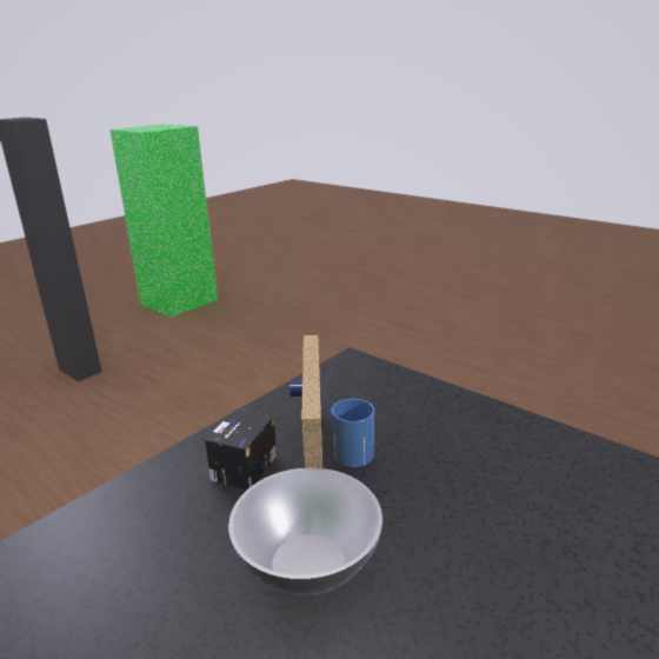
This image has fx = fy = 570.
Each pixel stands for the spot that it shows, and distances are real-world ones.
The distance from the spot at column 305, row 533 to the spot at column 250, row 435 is 0.143 meters.
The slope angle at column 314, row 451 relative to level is 90 degrees.
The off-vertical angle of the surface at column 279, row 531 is 40 degrees.
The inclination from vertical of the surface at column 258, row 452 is 0 degrees.
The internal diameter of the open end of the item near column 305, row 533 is 0.149 meters.
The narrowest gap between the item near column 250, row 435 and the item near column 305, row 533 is 0.066 meters.
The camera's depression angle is 25 degrees.
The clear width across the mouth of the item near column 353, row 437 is 0.054 meters.
